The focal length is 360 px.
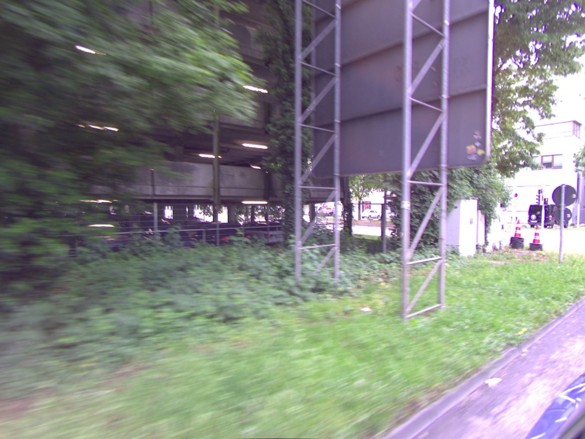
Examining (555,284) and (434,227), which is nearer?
(555,284)

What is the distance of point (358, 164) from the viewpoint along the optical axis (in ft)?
21.2

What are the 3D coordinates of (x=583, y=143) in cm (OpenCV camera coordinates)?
(3218, -810, 4137)

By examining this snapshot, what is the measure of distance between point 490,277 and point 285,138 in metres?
7.04

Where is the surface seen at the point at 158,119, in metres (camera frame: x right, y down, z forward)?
(-1.78, -1.28, 4.74)

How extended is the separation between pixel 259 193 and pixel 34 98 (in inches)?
487

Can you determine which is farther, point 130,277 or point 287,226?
point 287,226

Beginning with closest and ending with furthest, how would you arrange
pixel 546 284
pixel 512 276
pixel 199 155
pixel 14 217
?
1. pixel 14 217
2. pixel 546 284
3. pixel 512 276
4. pixel 199 155

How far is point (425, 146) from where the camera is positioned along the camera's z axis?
18.2 ft

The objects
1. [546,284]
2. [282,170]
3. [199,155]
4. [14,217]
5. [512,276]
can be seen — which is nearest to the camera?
[14,217]

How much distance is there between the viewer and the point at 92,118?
4.10 metres

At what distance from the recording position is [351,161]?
21.7 ft

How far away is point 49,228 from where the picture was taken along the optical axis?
377 centimetres

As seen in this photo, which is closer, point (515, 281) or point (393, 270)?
point (515, 281)

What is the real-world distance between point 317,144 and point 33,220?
500cm

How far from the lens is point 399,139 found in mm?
5893

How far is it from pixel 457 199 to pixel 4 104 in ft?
34.2

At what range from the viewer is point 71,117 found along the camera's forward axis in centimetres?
462

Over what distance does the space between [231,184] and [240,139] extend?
16.0ft

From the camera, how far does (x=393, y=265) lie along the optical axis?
880 cm

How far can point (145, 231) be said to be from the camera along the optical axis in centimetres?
1255

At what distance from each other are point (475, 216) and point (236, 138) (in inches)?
469

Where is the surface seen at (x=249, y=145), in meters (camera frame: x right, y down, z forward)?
(-2.47, -4.11, 20.79)
